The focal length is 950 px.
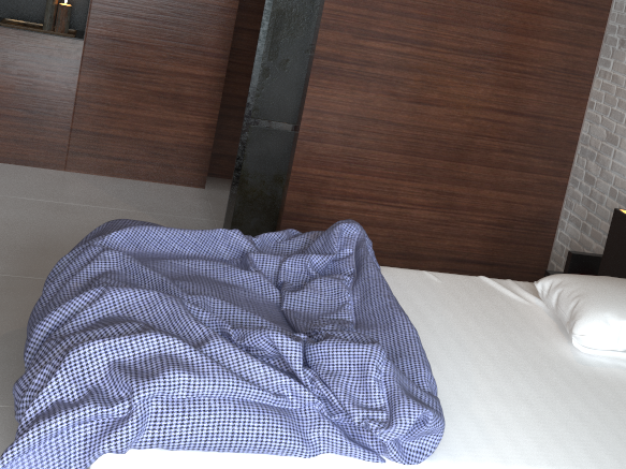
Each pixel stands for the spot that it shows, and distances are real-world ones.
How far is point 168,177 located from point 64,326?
11.2ft

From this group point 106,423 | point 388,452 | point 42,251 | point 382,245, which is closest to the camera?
point 106,423

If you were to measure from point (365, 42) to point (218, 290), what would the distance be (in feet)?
6.56

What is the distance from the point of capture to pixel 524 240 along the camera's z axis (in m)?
5.12

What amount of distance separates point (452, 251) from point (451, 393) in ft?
7.44

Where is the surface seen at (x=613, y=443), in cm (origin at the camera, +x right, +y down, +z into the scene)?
(84, 58, 273)

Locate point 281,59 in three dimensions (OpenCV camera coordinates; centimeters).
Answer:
(-16, -86, 463)

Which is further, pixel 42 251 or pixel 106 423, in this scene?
pixel 42 251

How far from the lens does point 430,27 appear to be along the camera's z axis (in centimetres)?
462

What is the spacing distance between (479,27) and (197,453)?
3.03 m

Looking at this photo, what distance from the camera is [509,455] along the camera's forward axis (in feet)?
8.40

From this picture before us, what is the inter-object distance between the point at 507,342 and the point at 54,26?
3501 millimetres

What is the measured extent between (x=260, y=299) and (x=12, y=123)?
310 cm

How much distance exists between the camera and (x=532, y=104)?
4869 millimetres

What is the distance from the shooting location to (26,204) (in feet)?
16.6

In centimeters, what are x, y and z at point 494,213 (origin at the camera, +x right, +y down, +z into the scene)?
(96, -11, 503)

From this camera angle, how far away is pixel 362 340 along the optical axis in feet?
8.41

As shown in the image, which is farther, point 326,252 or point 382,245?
point 382,245

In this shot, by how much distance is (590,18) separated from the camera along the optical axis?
15.7 feet

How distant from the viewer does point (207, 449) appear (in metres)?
2.28

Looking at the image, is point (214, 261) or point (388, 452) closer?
point (388, 452)

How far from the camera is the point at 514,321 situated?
3.50 metres

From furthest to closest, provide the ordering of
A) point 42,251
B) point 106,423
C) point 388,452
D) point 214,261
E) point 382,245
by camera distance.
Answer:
1. point 382,245
2. point 42,251
3. point 214,261
4. point 388,452
5. point 106,423
